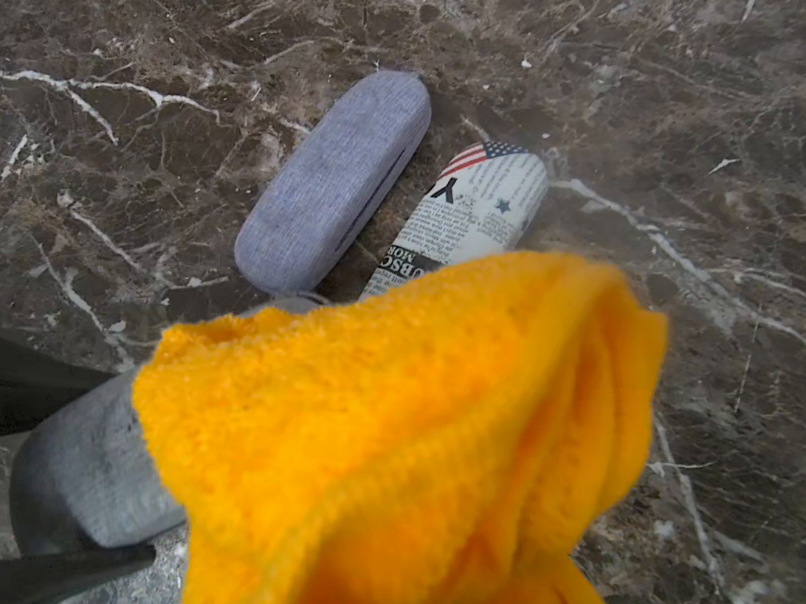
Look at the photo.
Before I pick it up, is the grey case wider than 27 mm? Return a boolean.
=> True
distance from the cloth at pixel (393, 448) to the grey case at pixel (329, 186)? Measure in mm. Digits only.
=> 240
Of the grey case and the cloth at pixel (393, 448), which lies nearer to the camera?
=> cloth
How long is the grey case, as best you can tell? Measure in mm. Digits only.
=> 157
